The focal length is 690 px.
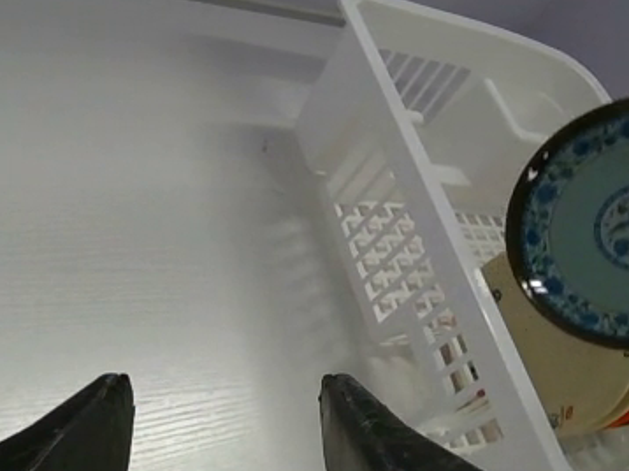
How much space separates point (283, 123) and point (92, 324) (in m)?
0.31

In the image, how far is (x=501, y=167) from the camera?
69.9 cm

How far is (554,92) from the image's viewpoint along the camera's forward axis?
741 mm

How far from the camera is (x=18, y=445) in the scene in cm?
9.4

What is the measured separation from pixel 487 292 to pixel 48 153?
33.0 centimetres

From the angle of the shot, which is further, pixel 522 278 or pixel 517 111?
pixel 517 111

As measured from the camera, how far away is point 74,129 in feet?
1.76

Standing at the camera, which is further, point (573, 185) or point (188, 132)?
point (188, 132)

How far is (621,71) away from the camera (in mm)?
924

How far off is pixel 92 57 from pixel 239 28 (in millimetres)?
185

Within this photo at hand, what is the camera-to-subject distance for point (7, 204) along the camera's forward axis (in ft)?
1.52

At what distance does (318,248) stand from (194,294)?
0.453ft

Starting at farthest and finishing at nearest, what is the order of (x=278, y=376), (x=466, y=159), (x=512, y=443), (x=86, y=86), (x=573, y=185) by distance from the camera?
(x=466, y=159) > (x=86, y=86) > (x=278, y=376) > (x=573, y=185) > (x=512, y=443)

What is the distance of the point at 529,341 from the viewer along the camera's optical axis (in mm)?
564

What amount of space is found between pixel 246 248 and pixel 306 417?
0.480 ft

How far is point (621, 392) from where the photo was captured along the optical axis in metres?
0.49

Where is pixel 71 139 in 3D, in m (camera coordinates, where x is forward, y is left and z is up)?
(0.528, 0.189, 0.074)

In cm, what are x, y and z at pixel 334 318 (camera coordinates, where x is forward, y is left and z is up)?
(56.0, -1.6, -6.8)

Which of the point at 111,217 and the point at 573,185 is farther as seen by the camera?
the point at 111,217

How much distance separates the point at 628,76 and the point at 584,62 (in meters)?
0.07

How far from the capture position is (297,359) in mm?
516

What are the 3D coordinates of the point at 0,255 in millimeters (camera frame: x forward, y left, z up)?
(438, 207, -13)

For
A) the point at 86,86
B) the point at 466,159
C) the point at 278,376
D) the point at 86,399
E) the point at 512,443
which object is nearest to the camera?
the point at 86,399
